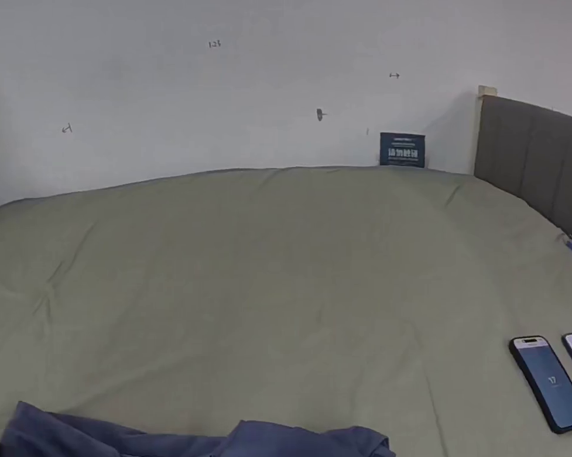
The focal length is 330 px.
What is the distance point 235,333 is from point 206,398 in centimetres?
10.6

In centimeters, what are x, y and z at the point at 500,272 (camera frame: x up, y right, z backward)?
(-5.4, 38.8, -52.5)

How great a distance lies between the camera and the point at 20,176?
120.1 cm

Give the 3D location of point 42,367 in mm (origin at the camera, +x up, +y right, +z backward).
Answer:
(-171, -328, -336)

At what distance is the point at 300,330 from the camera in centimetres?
40.9

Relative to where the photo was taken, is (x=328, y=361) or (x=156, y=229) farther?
(x=156, y=229)

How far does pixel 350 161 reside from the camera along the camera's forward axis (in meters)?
1.244

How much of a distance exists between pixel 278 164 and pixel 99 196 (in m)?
0.649

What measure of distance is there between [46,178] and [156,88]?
64.3 cm

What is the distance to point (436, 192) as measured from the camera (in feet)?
2.960

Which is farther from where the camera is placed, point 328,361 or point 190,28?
point 190,28

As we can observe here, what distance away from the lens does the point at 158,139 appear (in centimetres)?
118.7

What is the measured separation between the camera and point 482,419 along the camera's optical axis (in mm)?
281

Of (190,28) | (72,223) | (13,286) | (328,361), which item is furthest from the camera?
(190,28)

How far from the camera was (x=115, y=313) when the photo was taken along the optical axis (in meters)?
0.441

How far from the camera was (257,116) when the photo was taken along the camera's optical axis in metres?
1.172

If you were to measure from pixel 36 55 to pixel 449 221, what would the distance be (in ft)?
4.982

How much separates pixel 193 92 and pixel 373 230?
0.832 metres

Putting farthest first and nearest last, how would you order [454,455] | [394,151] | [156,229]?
[394,151] → [156,229] → [454,455]

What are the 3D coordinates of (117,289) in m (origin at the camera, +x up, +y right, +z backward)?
(-0.093, -0.280, -0.499)

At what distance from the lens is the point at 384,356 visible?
36.8 cm

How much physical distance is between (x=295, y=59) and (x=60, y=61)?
0.878m

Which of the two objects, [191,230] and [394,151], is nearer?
[191,230]
